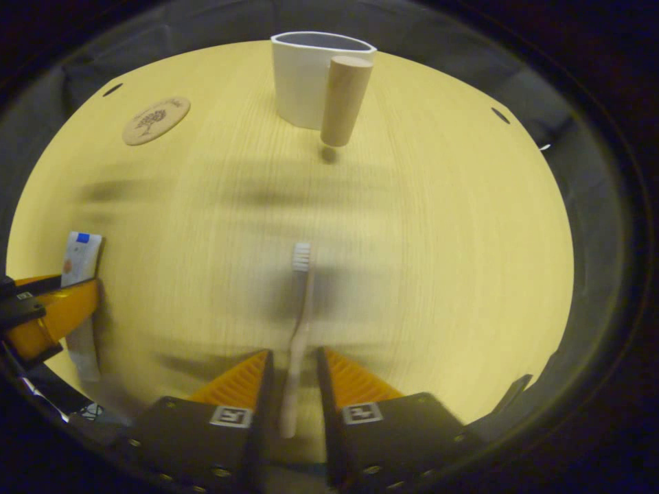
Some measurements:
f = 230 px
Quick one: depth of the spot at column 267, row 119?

The camera is 16.8 cm from the spot at column 267, row 119.

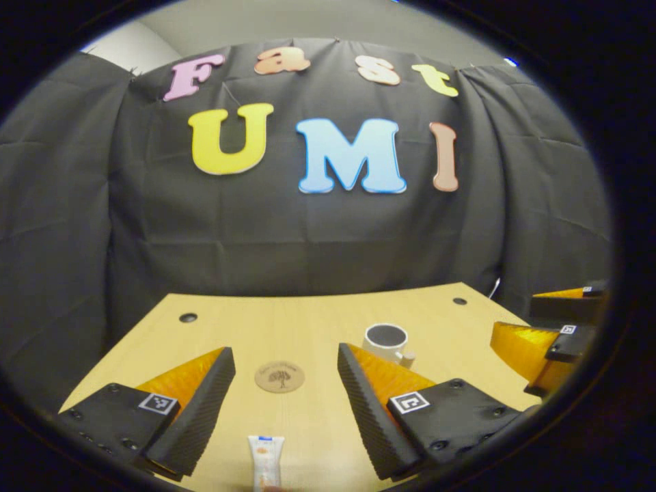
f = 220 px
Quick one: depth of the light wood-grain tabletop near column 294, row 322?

The camera is 58.2 cm from the light wood-grain tabletop near column 294, row 322.

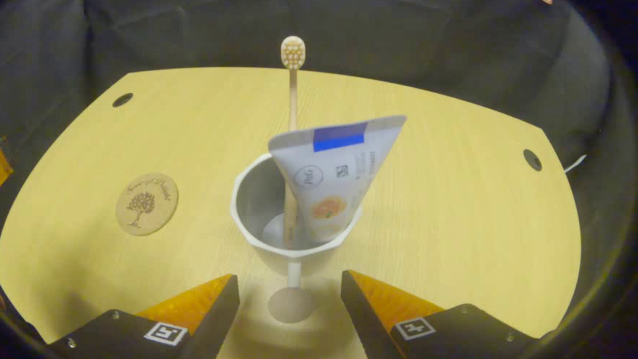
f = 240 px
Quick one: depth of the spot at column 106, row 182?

The camera is 22.9 cm from the spot at column 106, row 182.

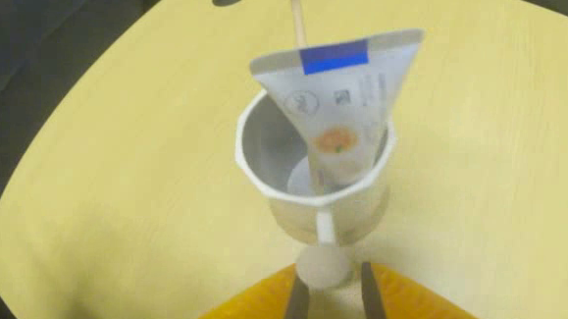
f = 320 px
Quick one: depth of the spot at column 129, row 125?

The camera is 31.4 cm from the spot at column 129, row 125.

